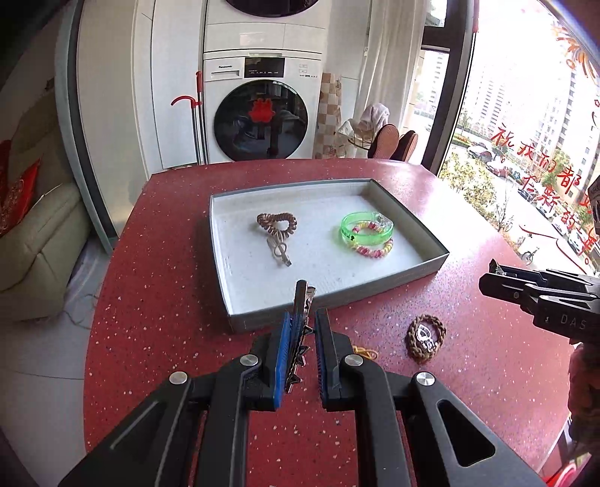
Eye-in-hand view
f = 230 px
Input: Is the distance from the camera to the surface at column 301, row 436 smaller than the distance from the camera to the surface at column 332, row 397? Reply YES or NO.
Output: NO.
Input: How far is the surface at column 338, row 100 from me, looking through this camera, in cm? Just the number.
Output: 112.5
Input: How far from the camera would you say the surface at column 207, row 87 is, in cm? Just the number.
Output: 81.6
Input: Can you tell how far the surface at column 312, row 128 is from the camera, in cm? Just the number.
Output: 117.0
